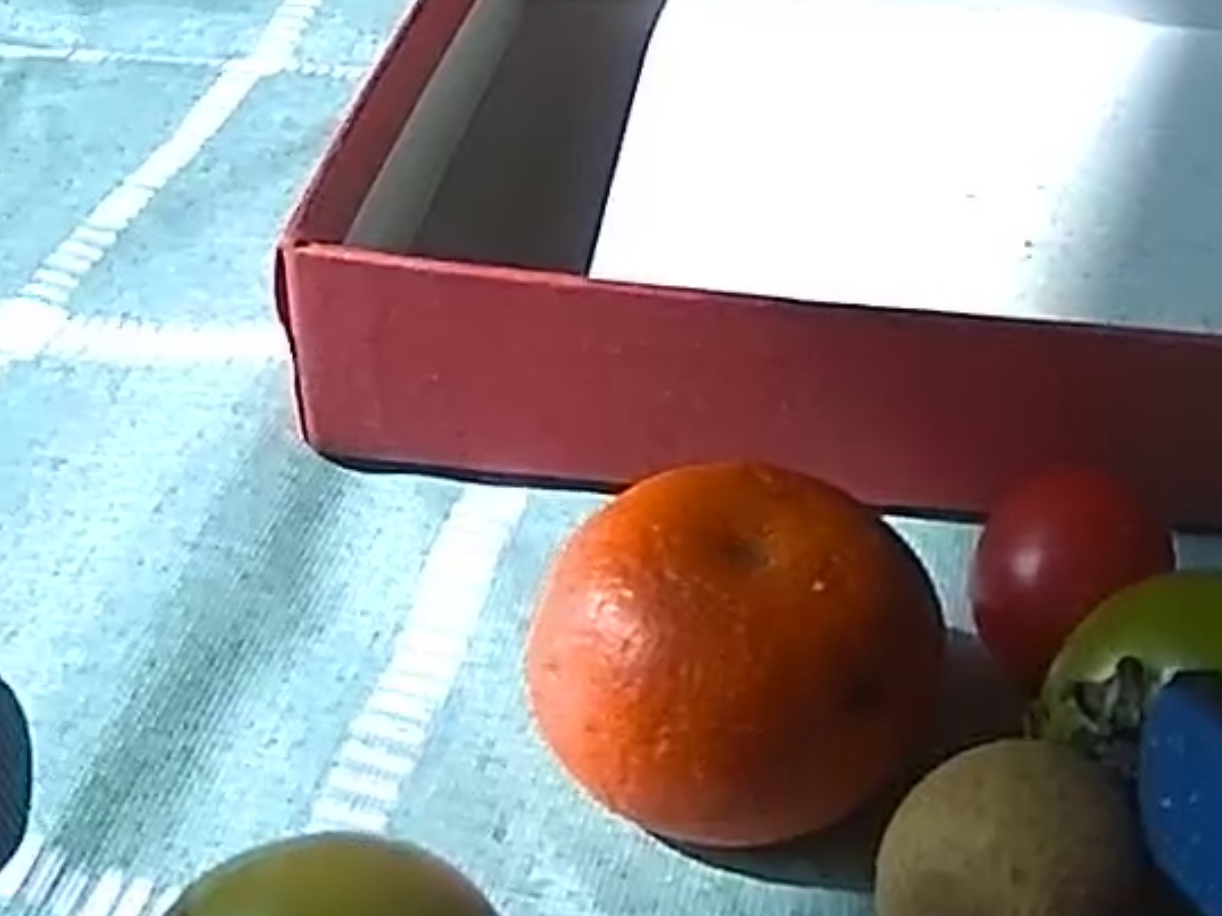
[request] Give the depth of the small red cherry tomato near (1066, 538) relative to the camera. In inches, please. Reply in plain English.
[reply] The camera sees the small red cherry tomato near (1066, 538) at a depth of 7.6 inches.
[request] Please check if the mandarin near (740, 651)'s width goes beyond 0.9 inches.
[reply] Yes
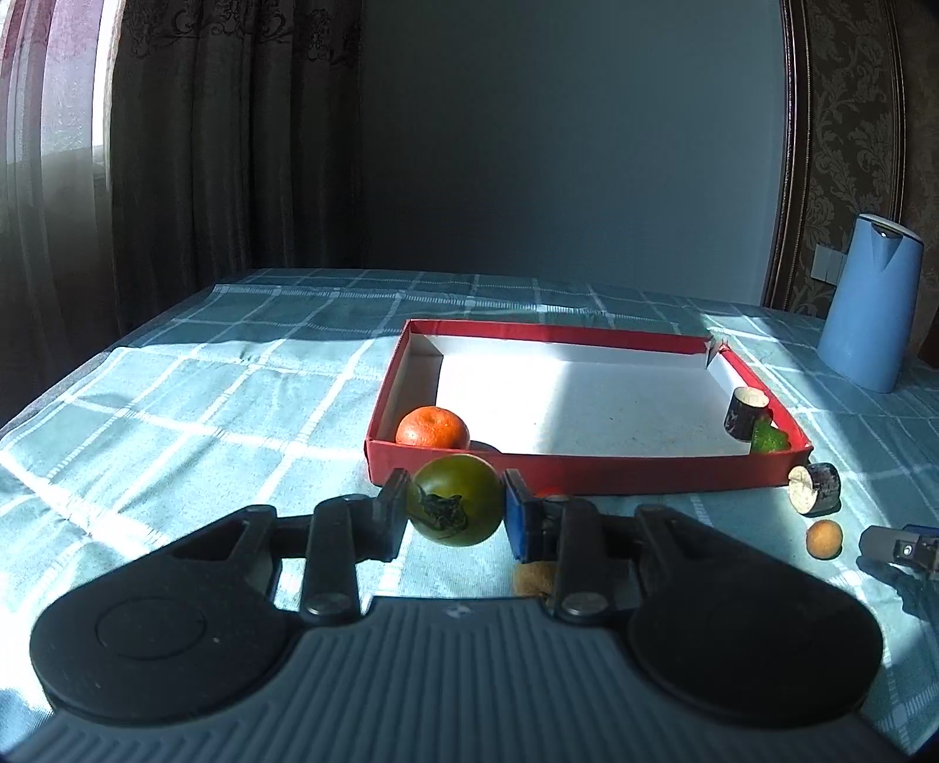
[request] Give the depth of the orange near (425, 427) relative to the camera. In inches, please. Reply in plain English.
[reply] The camera sees the orange near (425, 427) at a depth of 10.0 inches.
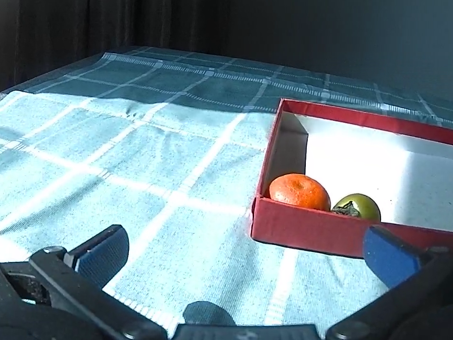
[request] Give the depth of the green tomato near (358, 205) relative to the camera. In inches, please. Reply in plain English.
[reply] The camera sees the green tomato near (358, 205) at a depth of 8.4 inches.
